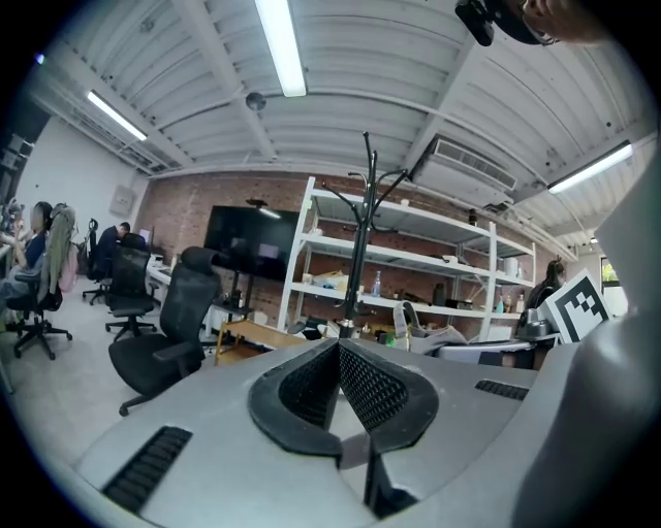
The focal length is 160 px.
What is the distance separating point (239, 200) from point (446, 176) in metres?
2.817

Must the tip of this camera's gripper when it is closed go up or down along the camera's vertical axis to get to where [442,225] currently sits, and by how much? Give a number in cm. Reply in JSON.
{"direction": "up", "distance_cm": 43.8}

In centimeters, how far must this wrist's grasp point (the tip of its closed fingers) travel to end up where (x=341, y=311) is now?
179.5

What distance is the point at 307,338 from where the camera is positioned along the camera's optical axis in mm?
1198

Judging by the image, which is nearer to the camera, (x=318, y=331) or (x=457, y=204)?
(x=318, y=331)

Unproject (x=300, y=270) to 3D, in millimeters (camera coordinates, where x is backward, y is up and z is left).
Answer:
(-1804, -87, 398)

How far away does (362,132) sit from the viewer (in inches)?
60.83

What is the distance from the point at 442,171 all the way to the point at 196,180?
379.7cm

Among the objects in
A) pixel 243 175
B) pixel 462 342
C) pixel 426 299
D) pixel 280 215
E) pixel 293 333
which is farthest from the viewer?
pixel 243 175

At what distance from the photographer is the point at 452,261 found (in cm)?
122.6

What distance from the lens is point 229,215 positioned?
5.022 ft

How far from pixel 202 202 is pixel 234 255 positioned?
4.966 ft

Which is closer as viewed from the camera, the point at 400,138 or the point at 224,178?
the point at 400,138

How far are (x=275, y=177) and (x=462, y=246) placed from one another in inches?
110.82

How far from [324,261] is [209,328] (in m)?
1.838

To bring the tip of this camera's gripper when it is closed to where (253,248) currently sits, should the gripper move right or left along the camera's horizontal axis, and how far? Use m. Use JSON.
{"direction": "left", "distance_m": 0.826}

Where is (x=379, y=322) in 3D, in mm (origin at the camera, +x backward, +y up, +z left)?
(-1716, -688, -530)

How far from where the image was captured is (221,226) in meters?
1.526

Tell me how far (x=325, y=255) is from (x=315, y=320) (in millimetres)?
775

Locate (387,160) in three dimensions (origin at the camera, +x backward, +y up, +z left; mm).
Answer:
(-1925, 1472, -765)

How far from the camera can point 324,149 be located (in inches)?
76.35

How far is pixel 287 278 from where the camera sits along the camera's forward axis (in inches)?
48.94

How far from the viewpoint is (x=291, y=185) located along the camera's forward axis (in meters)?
2.015

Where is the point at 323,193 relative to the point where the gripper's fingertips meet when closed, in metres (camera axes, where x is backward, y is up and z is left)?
(-1.202, 0.675, 0.098)

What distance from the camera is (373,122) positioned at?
4.461ft

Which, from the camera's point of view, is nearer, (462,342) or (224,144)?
(462,342)

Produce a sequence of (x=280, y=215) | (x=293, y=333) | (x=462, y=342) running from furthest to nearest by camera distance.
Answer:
(x=280, y=215) → (x=293, y=333) → (x=462, y=342)
